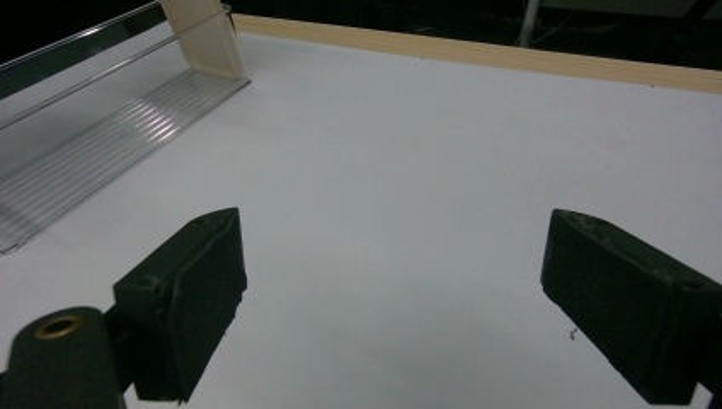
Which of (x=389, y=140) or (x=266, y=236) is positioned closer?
(x=266, y=236)

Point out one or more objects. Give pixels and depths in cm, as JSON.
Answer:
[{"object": "case", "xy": [205, 40], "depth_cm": 37.1}]

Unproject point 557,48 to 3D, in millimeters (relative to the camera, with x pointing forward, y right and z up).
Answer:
(1626, 872, 687)

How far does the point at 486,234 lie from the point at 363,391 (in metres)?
0.113

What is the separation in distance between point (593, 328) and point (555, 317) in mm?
117

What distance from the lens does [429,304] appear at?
194mm

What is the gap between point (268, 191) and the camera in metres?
0.266

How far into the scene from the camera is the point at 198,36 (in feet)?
1.225

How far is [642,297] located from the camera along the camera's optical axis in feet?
0.218

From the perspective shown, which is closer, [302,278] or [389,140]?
[302,278]

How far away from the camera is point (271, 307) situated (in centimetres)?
20.1

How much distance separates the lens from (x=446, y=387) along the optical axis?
0.165 metres

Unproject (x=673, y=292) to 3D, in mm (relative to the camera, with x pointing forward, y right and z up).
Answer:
(61, 52, -15)

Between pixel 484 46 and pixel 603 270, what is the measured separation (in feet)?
1.367

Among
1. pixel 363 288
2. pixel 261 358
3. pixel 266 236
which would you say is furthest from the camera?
pixel 266 236

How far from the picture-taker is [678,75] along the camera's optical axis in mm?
353

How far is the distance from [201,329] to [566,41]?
203.2 cm

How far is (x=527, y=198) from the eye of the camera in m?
0.237
